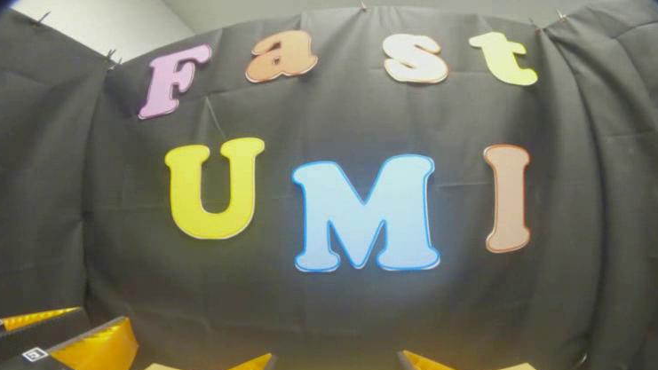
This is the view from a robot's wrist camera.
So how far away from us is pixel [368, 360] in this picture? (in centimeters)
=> 57.3
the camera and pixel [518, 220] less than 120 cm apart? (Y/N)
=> Y
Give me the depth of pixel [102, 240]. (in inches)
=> 29.7
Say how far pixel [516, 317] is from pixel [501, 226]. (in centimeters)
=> 28.8
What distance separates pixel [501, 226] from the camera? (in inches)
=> 24.6
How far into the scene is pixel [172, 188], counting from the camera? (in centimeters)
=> 76.1
